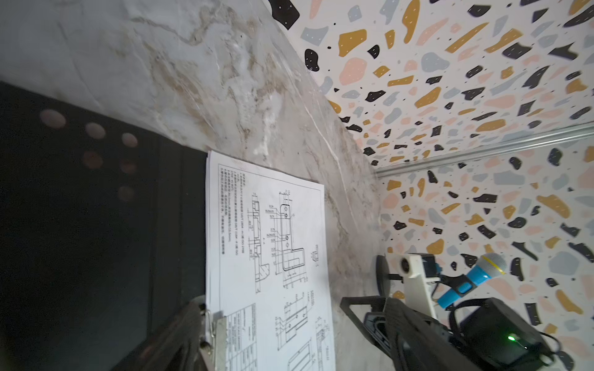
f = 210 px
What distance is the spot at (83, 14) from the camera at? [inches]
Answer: About 4.6 in
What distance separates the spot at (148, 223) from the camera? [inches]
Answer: About 4.9 in
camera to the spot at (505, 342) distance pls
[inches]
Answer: About 9.5 in
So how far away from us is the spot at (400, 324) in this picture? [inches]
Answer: About 2.9 in
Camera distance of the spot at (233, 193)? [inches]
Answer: About 7.3 in
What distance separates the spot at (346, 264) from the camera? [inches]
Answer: About 15.8 in
